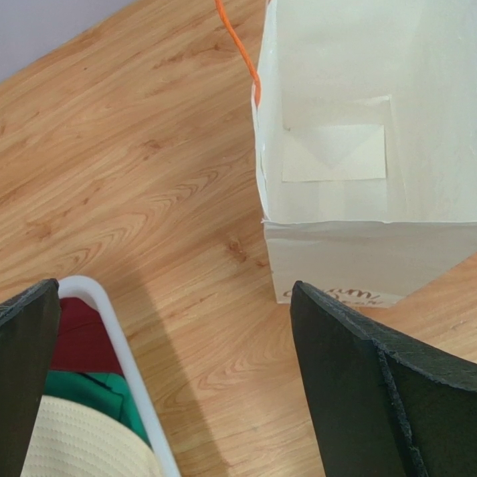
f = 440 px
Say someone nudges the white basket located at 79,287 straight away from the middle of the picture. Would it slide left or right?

Left.

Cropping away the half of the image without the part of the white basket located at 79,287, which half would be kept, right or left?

Left.

